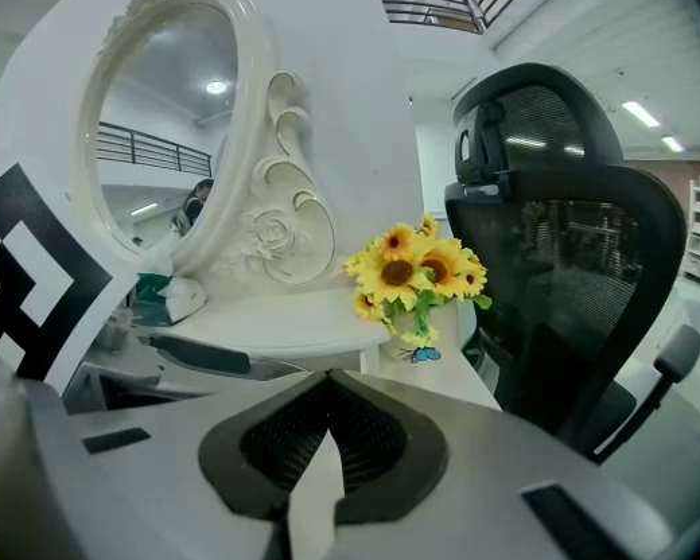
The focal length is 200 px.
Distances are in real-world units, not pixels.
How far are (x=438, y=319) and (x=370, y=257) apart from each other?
0.123m

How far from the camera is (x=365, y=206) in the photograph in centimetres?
31.1

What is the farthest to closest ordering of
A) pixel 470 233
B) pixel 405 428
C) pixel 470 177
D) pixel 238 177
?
pixel 470 233 → pixel 470 177 → pixel 238 177 → pixel 405 428

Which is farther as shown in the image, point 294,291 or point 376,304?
point 294,291

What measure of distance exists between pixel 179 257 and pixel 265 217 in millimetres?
157

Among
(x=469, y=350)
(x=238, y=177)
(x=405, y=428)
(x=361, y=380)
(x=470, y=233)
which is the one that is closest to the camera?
(x=405, y=428)

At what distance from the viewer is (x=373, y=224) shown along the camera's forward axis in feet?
1.047

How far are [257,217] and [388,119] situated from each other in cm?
25.6

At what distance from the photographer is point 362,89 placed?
24.9cm

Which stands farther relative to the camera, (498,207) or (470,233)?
(470,233)

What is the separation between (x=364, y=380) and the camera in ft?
0.314

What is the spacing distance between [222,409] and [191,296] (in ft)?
0.929

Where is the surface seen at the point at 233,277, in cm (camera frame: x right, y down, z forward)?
(-18.8, -0.2, 29.8)

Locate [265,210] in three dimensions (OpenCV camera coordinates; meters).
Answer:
(-0.119, -0.099, 0.265)

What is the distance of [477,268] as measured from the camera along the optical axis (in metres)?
0.220

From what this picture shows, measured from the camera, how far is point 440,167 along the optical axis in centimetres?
248.6

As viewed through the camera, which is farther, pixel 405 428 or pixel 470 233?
pixel 470 233

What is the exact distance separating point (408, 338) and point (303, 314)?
0.127m

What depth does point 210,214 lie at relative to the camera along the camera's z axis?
24.9 centimetres

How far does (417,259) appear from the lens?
21.0 centimetres

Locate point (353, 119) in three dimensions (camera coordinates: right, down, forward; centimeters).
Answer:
(1.0, -24.8, 26.5)

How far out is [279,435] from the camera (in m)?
0.066

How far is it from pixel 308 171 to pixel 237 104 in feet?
0.478
